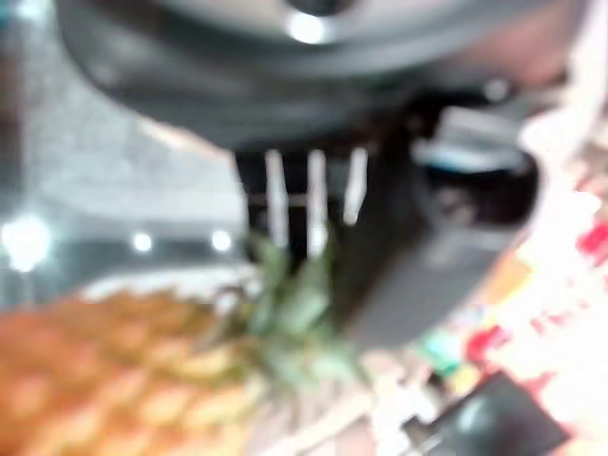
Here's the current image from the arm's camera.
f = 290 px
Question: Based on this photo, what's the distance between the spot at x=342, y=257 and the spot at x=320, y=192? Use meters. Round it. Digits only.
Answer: 0.04

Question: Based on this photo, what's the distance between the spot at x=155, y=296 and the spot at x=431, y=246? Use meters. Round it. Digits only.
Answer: 0.11

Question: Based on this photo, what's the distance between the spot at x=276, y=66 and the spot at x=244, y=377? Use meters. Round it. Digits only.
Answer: 0.09

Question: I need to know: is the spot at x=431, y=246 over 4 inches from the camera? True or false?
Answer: False

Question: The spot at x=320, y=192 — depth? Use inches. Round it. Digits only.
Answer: 4

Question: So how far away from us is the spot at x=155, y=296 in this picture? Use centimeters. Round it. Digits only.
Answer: 11

